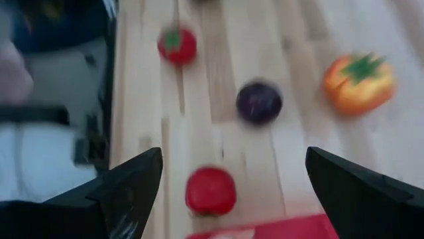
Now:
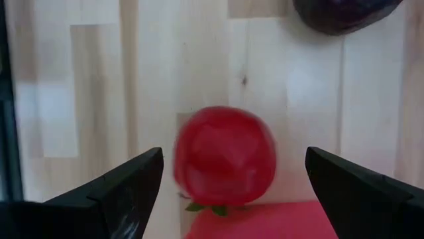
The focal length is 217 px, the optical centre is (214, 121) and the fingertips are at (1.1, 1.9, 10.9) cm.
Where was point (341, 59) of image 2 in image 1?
[270, 138]
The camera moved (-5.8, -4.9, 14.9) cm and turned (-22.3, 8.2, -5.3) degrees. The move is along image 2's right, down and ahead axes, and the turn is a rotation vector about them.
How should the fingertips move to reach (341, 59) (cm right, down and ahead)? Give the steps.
Same point in image 1: (270, 138)
Lens distortion: small
Corrected for the turn = (270, 138) rotated by (22.3, -8.2, 5.3) degrees = (241, 56)
Shift in x = 241 - 341 = -100 px
Pixels from centre = 241 - 214 = 27 px
Depth = (focal length × move right - pixels from centre × move ahead) / shift = (217 × (-5.8) - 27 × 14.9) / (-100) = (-1258.6 - 402.3) / (-100) = -1660.9 / (-100) = 16.6 cm
Right of the camera = (x - centre x) × depth / focal length = (341 - 214) × 16.6 / 217 = 9.7 cm
Down from the camera = (y - centre y) × depth / focal length = (59 - 121) × 16.6 / 217 = -4.7 cm
From the fingertips = (right, down, depth) - fingertips = (9.7, -4.7, 16.6) - (1.1, 1.9, 10.9) = (8.6, -6.6, 5.7) cm
Would closing now pinch that exact spot? no
